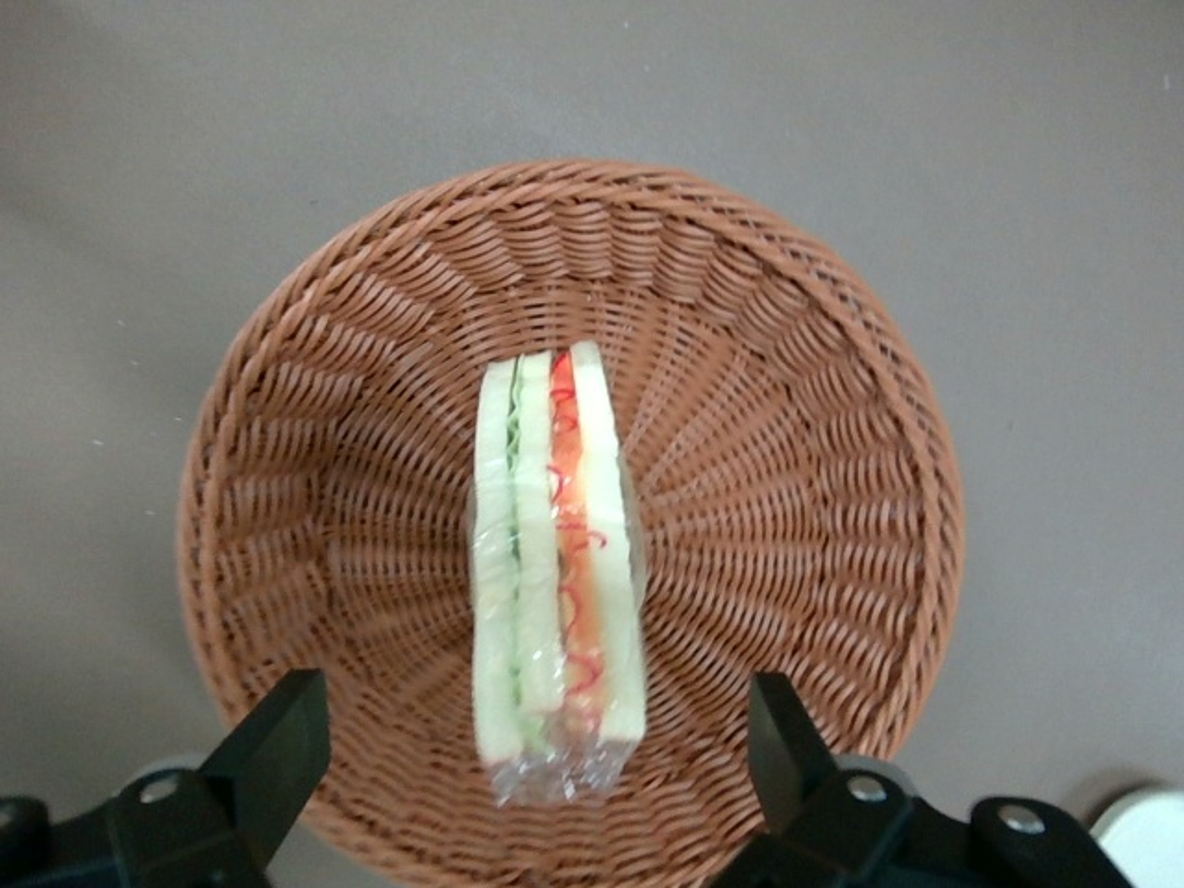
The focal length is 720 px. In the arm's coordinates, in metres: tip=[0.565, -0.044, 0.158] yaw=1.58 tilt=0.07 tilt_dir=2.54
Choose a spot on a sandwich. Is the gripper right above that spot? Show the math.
Sandwich: at (555, 565)
Where the gripper would land: (547, 615)
Error right in the picture: about 0.002 m
Error up in the picture: about 0.012 m
Picture right, in the arm's axes = (cos(yaw), sin(yaw)) = (cos(1.58), sin(1.58)) = (-0.009, 1.000)
Picture up, in the arm's axes = (-sin(yaw), cos(yaw)) = (-1.000, -0.009)
Move = error right * picture right + error up * picture up = 0.002 * (-0.009, 1.000) + 0.012 * (-1.000, -0.009) = (-0.012, 0.002) m
Goal = tip + move = (0.565, -0.044) + (-0.012, 0.002) = (0.553, -0.042) m
Distance to move = sqrt((-0.012)^2 + 0.002^2) = 0.012 m
Lined up (within 0.02 m)? 0.012 < 0.02, so yes
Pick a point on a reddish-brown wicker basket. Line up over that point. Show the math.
Reddish-brown wicker basket: at (798, 463)
Where the gripper would land: (547, 615)
Error right in the picture: about 0.105 m
Error up in the picture: about 0.031 m
Picture right, in the arm's axes = (cos(yaw), sin(yaw)) = (cos(1.58), sin(1.58)) = (-0.009, 1.000)
Picture up, in the arm's axes = (-sin(yaw), cos(yaw)) = (-1.000, -0.009)
Move = error right * picture right + error up * picture up = 0.105 * (-0.009, 1.000) + 0.031 * (-1.000, -0.009) = (-0.032, 0.105) m
Goal = tip + move = (0.565, -0.044) + (-0.032, 0.105) = (0.533, 0.061) m
Distance to move = sqrt((-0.032)^2 + 0.105^2) = 0.110 m
Already lined up (within 0.02 m)? 0.110 >= 0.02, so no
